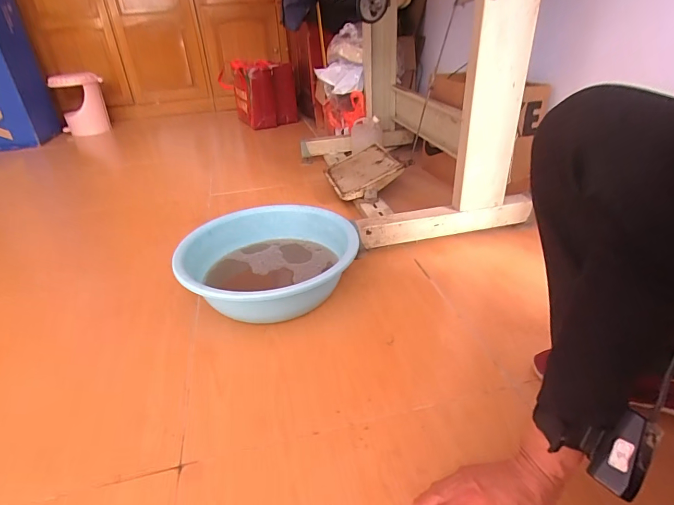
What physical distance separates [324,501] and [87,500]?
11.68 inches

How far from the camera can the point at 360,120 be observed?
4.769 feet

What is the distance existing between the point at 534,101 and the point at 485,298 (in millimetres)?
560

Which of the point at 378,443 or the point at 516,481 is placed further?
the point at 378,443

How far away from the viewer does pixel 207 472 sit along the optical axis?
520 millimetres

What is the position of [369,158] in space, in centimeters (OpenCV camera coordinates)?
(10.6, -31.0, 130.2)

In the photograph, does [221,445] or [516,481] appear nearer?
[516,481]

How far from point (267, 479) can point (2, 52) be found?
2606 mm

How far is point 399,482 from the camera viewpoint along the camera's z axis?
0.50m

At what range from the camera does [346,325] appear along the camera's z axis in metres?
0.74

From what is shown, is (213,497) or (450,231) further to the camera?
(450,231)

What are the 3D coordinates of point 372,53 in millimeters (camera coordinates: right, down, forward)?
(106, -591, 1178)

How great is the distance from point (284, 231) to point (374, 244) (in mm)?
219

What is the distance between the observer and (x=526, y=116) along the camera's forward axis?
1.02m

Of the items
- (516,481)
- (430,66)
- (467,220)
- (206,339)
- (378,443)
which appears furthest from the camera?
(430,66)

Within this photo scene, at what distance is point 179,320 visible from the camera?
776 mm

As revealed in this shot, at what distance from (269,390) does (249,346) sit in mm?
101

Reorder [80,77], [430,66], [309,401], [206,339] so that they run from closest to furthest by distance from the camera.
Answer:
[309,401], [206,339], [430,66], [80,77]

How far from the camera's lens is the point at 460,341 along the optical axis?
0.70 meters

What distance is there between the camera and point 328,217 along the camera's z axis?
2.981 ft

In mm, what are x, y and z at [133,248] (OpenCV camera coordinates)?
(-557, -12, 1082)

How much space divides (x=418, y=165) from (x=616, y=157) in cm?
100.9

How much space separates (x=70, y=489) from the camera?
51.2cm
